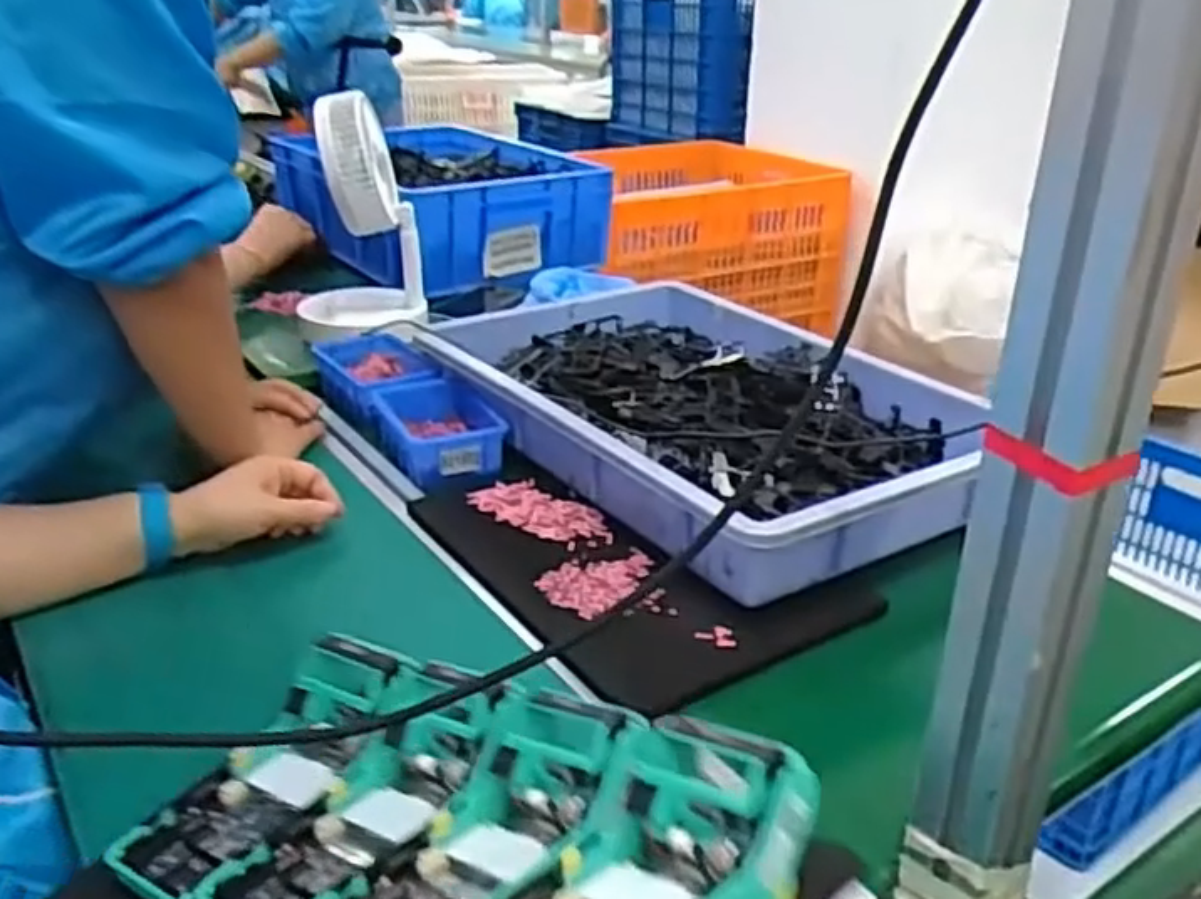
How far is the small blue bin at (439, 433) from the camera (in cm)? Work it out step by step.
Edges: (376, 431), (507, 431)
Real size ≈ 13.4 cm
Apparent size = 507 - 376 = 131 px
Focal length ≈ 1050 px
Depth = focal length × real size / apparent size = 1050 × 13.4 / 131 = 107.4 cm
